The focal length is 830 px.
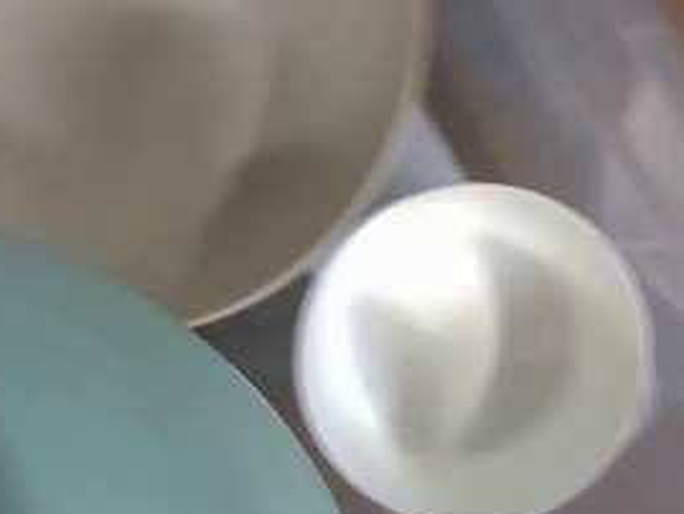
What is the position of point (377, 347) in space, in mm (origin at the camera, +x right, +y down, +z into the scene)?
(14, 36, 322)

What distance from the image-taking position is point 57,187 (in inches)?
12.25

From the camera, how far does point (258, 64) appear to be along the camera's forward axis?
1.051 feet

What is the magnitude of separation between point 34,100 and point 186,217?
0.069 meters

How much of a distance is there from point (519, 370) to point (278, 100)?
0.139 metres

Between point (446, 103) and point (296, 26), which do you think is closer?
point (296, 26)

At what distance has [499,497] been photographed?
0.306 meters

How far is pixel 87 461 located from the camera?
6.5cm

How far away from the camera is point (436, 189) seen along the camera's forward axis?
32.9 centimetres

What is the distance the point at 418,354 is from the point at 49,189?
15.1 centimetres

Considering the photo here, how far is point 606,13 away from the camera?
32.7 cm

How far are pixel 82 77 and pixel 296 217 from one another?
0.100m

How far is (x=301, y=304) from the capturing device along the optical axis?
0.334 meters

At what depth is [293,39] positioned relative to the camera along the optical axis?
311 mm

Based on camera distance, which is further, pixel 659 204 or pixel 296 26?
pixel 659 204

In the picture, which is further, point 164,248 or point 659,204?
point 659,204

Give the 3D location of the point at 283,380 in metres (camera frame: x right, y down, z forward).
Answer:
(-0.024, 0.051, 0.336)

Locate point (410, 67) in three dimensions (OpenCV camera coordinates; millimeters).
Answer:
(21, -57, 257)

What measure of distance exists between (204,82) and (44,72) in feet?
0.190

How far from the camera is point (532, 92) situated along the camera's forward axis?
32.9cm

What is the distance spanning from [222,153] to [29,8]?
85 millimetres
